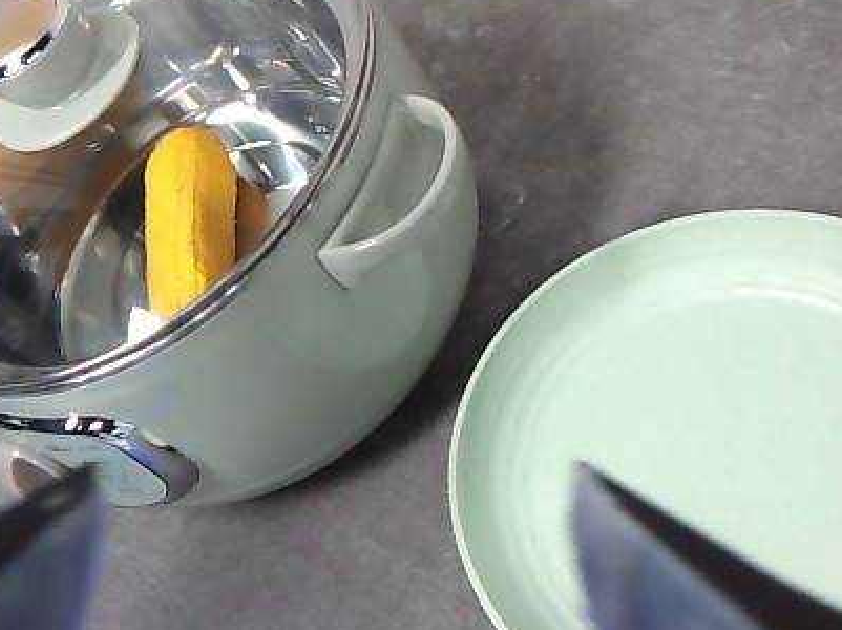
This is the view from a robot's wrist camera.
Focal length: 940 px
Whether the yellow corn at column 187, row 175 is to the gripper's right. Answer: no
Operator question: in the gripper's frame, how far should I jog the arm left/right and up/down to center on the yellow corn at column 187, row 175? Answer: left: 6.8 cm, down: 3.0 cm
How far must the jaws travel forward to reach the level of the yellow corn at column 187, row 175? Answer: approximately 31.2 cm
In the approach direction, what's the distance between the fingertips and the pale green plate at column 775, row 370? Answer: approximately 20.7 cm
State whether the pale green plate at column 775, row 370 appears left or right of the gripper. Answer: right
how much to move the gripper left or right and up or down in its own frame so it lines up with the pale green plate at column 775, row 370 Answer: right: 16.4 cm, down: 8.0 cm
